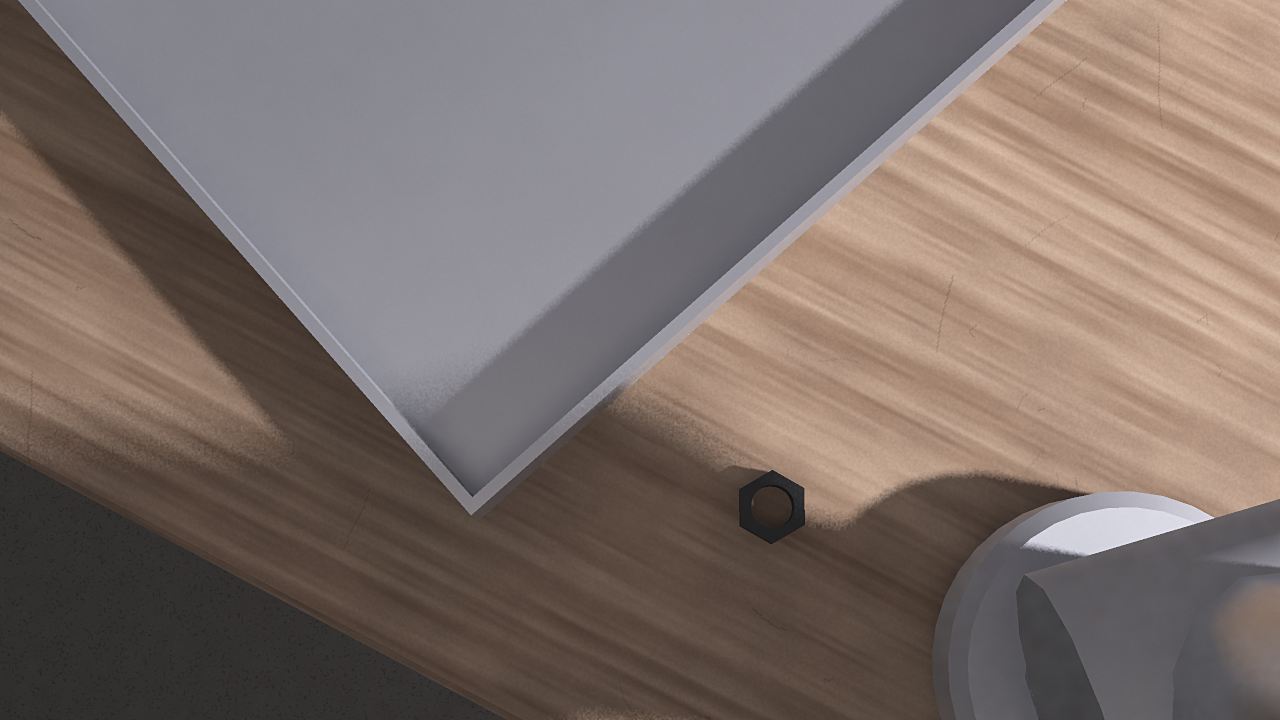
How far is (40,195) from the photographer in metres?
0.54

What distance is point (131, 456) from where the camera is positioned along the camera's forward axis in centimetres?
52.9

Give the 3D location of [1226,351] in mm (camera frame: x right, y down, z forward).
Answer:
(151, -2, 533)

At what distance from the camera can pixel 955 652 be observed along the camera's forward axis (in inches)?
19.37

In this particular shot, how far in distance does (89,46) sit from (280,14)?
5.0 cm

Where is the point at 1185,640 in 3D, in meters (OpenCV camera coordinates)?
(0.097, 0.050, 0.366)

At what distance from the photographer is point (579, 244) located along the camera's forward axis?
53.3 cm

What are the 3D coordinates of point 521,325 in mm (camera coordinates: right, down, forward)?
(-30, -9, 530)

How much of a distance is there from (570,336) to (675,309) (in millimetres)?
28

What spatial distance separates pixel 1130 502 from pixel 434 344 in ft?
0.58

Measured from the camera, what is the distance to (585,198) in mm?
534

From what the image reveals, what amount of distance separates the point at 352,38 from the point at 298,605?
147 mm

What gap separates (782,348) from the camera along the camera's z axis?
0.53 meters

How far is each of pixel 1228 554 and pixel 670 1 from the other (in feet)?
0.75

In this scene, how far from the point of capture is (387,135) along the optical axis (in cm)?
53.6

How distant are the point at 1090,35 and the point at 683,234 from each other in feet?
0.39

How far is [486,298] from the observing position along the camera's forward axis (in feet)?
1.74

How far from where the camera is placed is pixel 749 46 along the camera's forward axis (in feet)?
1.77
